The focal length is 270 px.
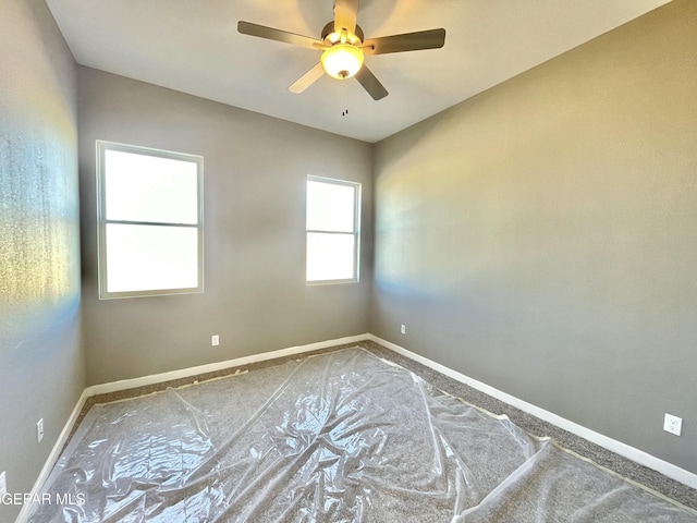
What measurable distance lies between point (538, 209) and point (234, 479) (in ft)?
9.76

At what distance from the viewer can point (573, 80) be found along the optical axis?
2.09 metres

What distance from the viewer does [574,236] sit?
2.12 meters

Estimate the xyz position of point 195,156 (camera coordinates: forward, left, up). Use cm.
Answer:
(287, 162, 111)

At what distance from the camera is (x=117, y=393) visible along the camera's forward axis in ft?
8.34

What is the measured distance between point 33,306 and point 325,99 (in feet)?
9.20

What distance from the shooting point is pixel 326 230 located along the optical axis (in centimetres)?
386

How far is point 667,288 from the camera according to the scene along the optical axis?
1.73 m

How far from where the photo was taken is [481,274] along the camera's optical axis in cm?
275

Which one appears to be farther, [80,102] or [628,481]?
[80,102]

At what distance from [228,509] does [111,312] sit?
2144 mm

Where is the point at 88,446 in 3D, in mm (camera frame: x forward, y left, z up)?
(1857, 1783, -1267)

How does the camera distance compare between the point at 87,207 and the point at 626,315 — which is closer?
the point at 626,315

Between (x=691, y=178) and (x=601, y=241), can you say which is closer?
(x=691, y=178)

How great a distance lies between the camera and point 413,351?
353 cm

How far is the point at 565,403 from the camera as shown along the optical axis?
2.18 metres

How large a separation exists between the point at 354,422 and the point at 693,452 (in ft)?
6.97

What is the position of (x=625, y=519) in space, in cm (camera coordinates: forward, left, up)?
(142, -145, -135)

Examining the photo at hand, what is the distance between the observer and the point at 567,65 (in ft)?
6.94

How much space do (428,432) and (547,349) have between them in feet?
4.04

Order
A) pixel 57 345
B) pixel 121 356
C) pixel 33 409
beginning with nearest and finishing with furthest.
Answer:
1. pixel 33 409
2. pixel 57 345
3. pixel 121 356

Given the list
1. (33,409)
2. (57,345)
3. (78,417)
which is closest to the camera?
(33,409)

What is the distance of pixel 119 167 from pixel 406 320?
3563mm
